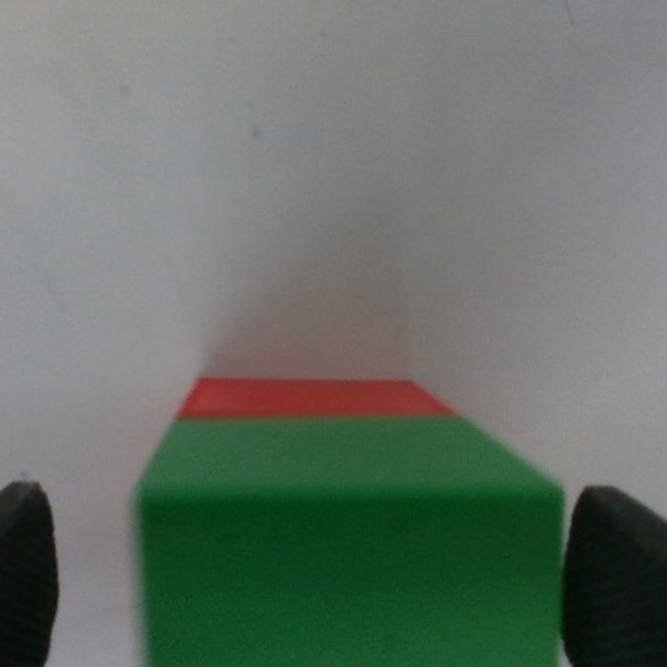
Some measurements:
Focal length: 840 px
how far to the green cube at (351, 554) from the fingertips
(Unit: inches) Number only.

0.4

